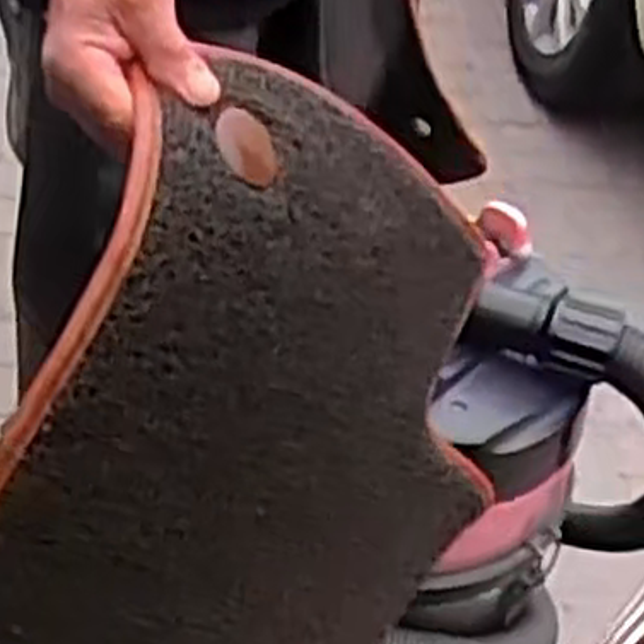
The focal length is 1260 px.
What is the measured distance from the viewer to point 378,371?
0.729 metres

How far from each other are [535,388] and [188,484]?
0.420 m

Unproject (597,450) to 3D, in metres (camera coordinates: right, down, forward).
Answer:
(0.374, 0.175, 1.723)

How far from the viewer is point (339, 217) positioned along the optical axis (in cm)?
65.2

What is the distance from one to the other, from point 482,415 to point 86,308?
0.464m

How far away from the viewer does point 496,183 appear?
230.5 cm

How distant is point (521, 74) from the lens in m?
2.317

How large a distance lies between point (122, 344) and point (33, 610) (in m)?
0.140

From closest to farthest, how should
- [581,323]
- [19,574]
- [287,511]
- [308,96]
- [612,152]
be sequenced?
[19,574] → [308,96] → [287,511] → [581,323] → [612,152]

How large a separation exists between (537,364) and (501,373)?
0.029 meters

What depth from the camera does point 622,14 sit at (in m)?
2.117

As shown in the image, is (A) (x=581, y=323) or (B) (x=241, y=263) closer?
(B) (x=241, y=263)

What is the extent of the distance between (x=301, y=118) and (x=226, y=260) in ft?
0.300

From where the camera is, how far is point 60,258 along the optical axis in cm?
107.8

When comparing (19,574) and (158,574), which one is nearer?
(19,574)

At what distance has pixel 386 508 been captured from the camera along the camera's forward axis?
814 mm

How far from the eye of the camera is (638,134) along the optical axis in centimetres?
213.3

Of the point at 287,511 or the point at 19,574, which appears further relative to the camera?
the point at 287,511

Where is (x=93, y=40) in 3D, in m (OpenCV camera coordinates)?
(-0.104, -0.128, 0.580)

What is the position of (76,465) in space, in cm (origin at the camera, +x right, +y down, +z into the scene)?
(-11.0, 6.4, 55.6)

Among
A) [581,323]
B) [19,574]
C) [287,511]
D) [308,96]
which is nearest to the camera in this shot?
[19,574]

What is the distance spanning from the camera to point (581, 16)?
2.216 meters

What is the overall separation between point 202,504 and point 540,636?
52.9 cm
